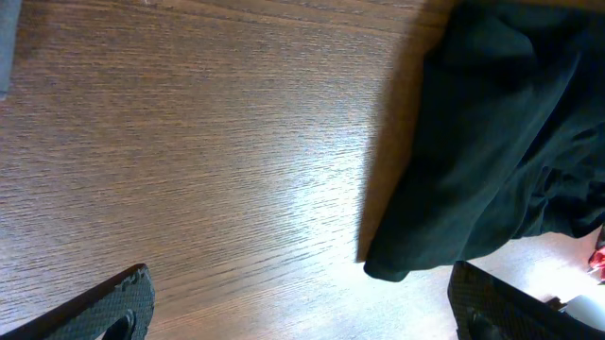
What distance separates the point at [454, 111] from the camera? (Unit: centimetres) Tell me briefly.
Answer:
The camera is 19.6 cm from the point at [454, 111].
what is distance of the point at [486, 291] to the camera
(Unit: centimetres) Tell me briefly.
Answer:
7.7 cm from the camera.
What's the distance from my viewpoint to the point at [185, 19]? (Unit: centimetres) Tell me briefly.
Answer:
About 12.4 cm.
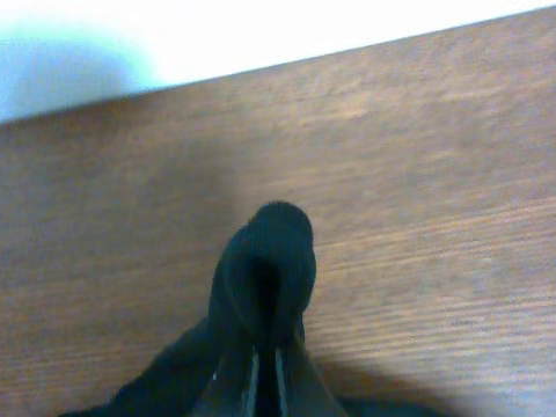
What distance separates the point at [58, 242] from the camera? (Unit: centimetres) Tell me briefly.
Answer:
The camera is 16.7 cm from the point at [58, 242].
what is distance of the point at [158, 269] to the camera
(Unit: centimetres) Tell me briefly.
Answer:
15.7 cm from the camera.
What's the distance from my viewpoint to the point at [512, 388]? (Unit: centimetres) Tell me briefly.
Answer:
About 13.0 cm.
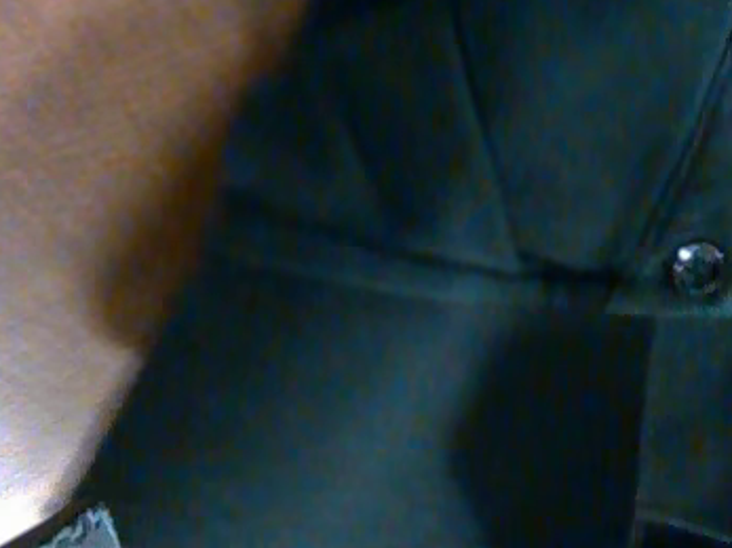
What distance separates the point at [108, 378] from the camera? (Unit: centimetres) Tell me briefly.
Answer:
The camera is 16.6 cm from the point at [108, 378].
what is distance of the point at [728, 34] to the camera
(Unit: centimetres) Tell me briefly.
Answer:
11.9 cm from the camera.
What's the distance from my viewpoint to the point at [633, 487]? (Unit: centimetres) Tell me briefly.
Answer:
About 13.9 cm.
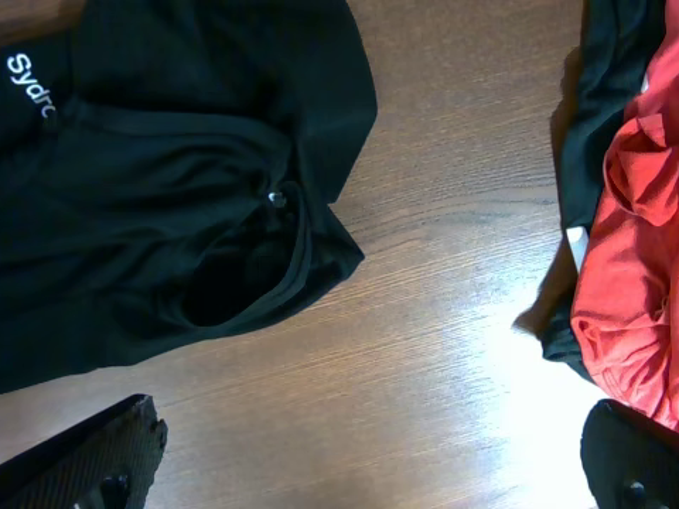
What distance separates the point at [40, 167] from the camera? (Unit: centimetres) Tell me briefly.
Answer:
The camera is 28.0 cm from the point at [40, 167].
what is distance of the point at [550, 365] to the camera
(Unit: centimetres) Tell me briefly.
Answer:
36.6 cm from the camera.
What's the distance from my viewpoint to the point at [463, 417]? (Unit: centimetres) Tell me briefly.
Answer:
About 37.6 cm.
